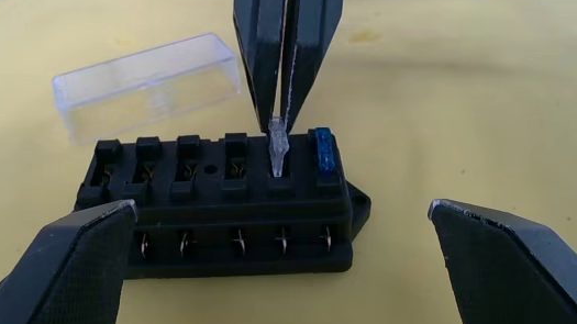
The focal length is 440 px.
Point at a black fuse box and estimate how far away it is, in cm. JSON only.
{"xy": [217, 216], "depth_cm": 13.7}
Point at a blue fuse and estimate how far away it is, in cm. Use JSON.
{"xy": [324, 137], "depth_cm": 14.4}
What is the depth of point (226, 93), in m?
0.228
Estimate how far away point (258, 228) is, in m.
0.137
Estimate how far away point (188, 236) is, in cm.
14.1
